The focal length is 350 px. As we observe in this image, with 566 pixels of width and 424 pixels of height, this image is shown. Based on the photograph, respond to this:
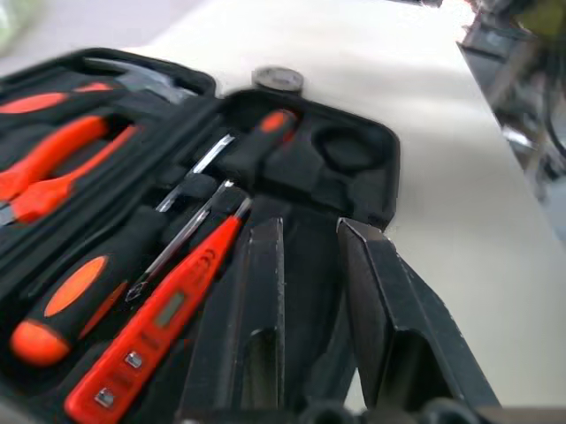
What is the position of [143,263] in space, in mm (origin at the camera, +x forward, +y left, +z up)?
(161, 65, -24)

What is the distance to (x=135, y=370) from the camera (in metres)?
0.127

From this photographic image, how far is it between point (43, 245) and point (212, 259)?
75 millimetres

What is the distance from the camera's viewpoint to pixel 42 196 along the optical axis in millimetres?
169

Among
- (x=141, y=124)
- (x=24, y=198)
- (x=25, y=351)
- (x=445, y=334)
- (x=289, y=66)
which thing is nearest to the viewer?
(x=445, y=334)

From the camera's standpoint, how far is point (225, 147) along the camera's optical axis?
0.723ft

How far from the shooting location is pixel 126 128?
228 mm

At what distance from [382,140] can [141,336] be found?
19.1 centimetres

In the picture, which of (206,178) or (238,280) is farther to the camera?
(206,178)

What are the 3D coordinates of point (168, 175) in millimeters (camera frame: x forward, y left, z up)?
(195, 65, 21)

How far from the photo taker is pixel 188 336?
143mm

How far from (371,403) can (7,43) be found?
419mm

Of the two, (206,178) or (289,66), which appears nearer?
(206,178)

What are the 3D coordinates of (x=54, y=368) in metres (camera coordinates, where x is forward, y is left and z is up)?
(0.131, 0.088, -0.060)

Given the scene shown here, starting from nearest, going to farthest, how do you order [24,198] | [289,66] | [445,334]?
[445,334] < [24,198] < [289,66]

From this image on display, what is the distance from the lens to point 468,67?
16.16 inches

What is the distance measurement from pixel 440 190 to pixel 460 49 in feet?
0.972

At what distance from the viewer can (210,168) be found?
0.683ft

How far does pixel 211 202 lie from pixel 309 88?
0.183 meters

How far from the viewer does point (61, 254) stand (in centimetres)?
15.4

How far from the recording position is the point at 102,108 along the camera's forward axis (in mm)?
229

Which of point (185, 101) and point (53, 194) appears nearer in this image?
point (53, 194)

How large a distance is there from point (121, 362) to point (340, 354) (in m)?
0.082
